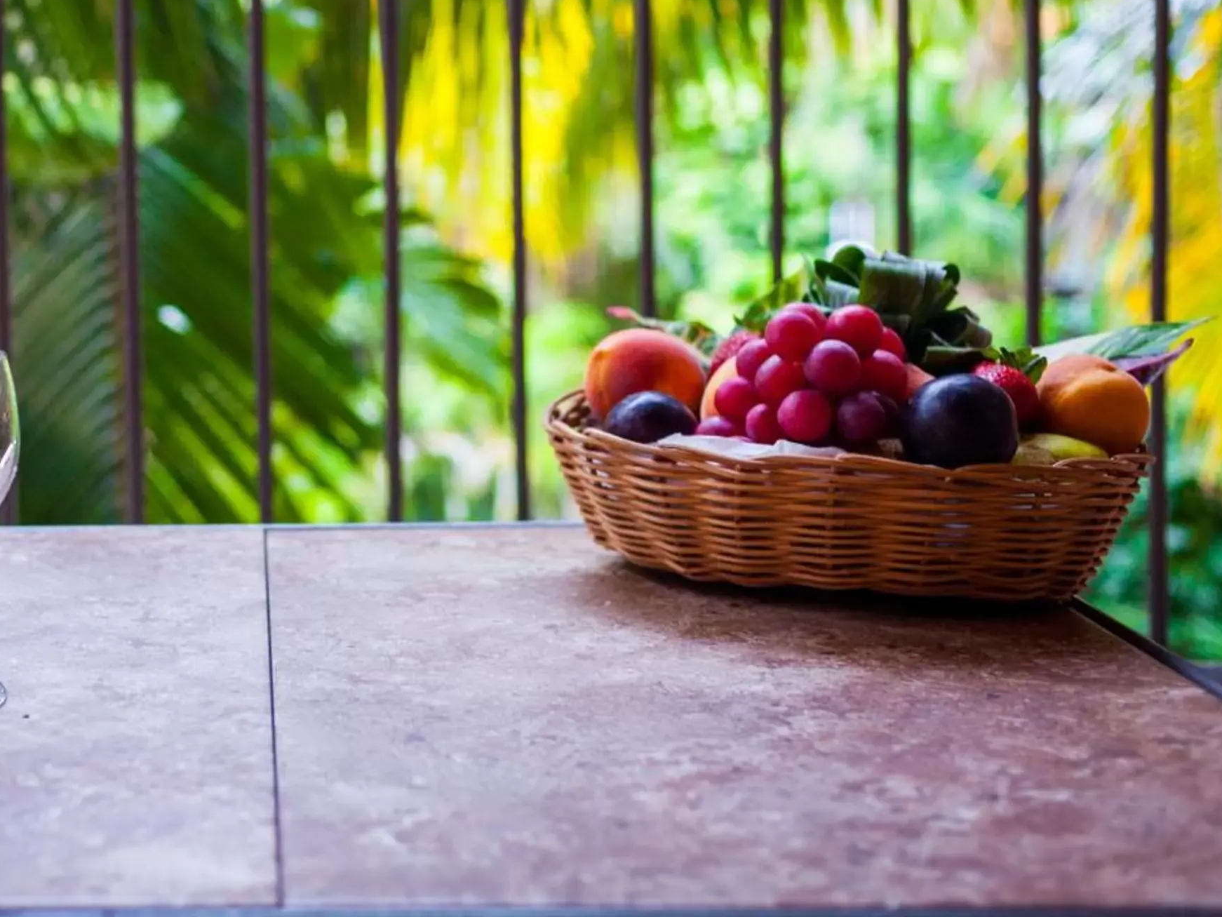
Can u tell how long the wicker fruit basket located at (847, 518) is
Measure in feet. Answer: approximately 1 ft
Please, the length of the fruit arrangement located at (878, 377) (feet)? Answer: approximately 1 ft
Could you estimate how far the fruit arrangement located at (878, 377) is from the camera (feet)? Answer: approximately 5 ft
